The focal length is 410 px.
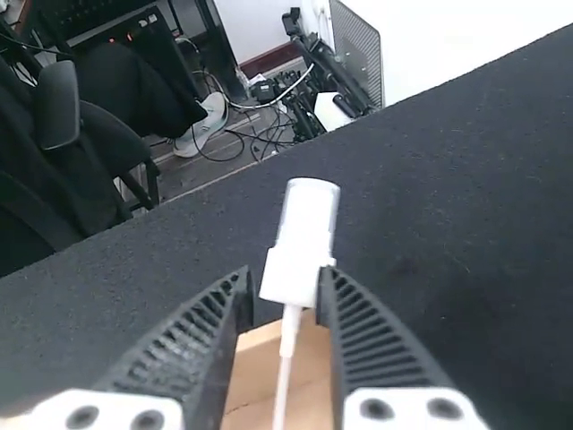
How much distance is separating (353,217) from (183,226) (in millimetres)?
96

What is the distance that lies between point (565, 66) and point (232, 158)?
0.495 m

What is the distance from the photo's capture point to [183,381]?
83 millimetres

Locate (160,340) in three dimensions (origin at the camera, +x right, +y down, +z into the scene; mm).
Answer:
(-27, 30, 93)

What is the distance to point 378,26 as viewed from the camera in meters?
0.527

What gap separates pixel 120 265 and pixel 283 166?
10.8cm

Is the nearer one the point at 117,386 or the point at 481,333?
the point at 117,386

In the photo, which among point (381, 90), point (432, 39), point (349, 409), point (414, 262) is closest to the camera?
point (349, 409)

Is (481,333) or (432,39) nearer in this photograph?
(481,333)

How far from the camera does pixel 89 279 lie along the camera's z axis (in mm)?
230

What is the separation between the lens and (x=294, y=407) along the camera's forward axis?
0.168 m

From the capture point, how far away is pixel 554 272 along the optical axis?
17.4 centimetres

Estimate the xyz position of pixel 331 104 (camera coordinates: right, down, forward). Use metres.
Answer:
(0.073, -0.153, 0.593)

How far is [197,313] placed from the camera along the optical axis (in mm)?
103

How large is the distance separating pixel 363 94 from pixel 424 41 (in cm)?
11.4

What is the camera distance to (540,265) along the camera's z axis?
17.7 cm

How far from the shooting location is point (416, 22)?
0.467 meters

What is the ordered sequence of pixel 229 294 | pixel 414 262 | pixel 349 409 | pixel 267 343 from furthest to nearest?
pixel 414 262 > pixel 267 343 > pixel 229 294 > pixel 349 409

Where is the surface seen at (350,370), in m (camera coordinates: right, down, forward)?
(0.014, 0.034, 0.085)

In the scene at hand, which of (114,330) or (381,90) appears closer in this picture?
(114,330)

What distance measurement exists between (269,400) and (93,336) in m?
0.103

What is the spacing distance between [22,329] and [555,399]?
255 mm

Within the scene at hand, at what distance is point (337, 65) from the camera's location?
1.981 feet
